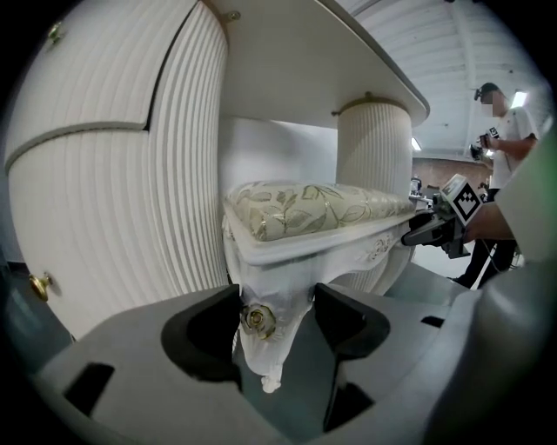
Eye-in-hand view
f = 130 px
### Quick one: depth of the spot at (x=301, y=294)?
Close to 0.083 metres.

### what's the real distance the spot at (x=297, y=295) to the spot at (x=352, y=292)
It's about 0.036 metres.

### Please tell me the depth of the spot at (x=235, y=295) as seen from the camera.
Close to 0.075 metres.

